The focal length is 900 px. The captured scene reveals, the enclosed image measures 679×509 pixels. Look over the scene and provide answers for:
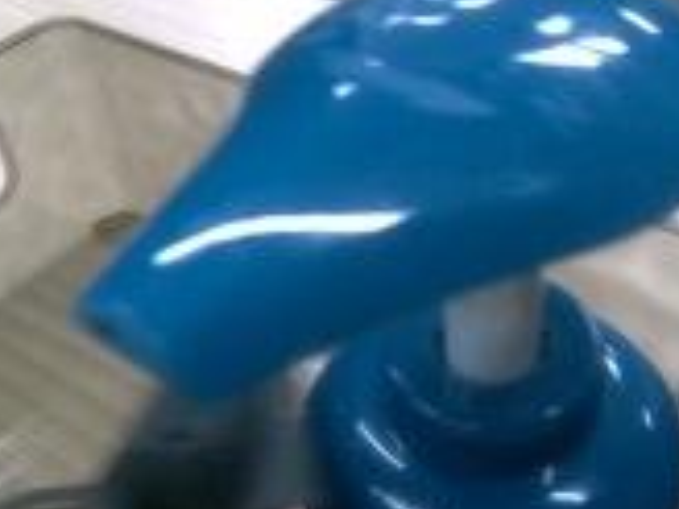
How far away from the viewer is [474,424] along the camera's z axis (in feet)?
0.205

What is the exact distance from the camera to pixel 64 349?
0.937ft

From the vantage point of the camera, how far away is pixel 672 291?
0.205 m

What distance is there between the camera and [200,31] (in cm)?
44.6

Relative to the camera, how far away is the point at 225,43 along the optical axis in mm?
435

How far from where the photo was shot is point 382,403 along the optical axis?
0.227ft

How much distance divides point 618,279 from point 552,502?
15.9cm

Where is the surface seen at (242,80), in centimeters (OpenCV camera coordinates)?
(-2.6, -4.8, 25.7)

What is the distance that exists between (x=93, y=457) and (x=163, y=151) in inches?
3.94

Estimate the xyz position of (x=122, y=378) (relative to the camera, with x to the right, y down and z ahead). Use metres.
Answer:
(-0.064, 0.038, 0.275)

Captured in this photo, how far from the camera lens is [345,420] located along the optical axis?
0.071 meters

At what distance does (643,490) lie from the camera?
2.56 inches

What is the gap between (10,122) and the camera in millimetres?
284

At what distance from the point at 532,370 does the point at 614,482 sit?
0.011m

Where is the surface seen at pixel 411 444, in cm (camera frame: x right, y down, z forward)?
(0.6, 1.4, 6.6)
